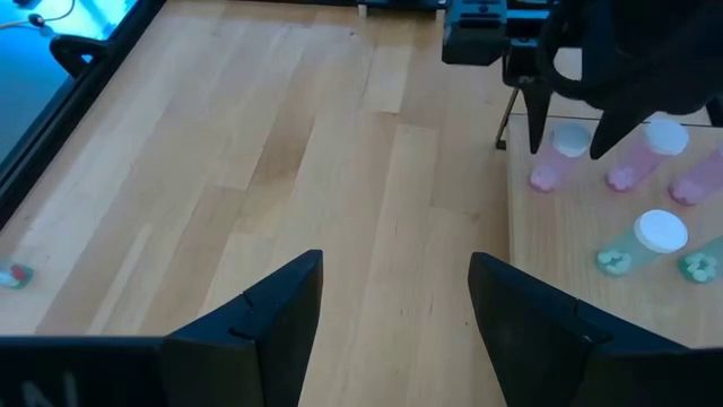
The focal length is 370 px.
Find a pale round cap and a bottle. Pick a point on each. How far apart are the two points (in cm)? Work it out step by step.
Pale round cap: pixel (571, 135), depth ≈ 25.7 cm
Bottle: pixel (661, 141), depth ≈ 25.0 cm
Difference across the image ≈ 5.9 cm
Depth difference = 25.7 - 25.0 = 0.7 cm
Total distance = √(difference across the image² + depth difference²) = √(5.9² + 0.7²) = 5.9 cm
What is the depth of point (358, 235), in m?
0.349
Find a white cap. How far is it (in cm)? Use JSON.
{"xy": [661, 231], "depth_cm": 22.0}
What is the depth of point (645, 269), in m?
0.272
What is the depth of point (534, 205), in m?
0.304
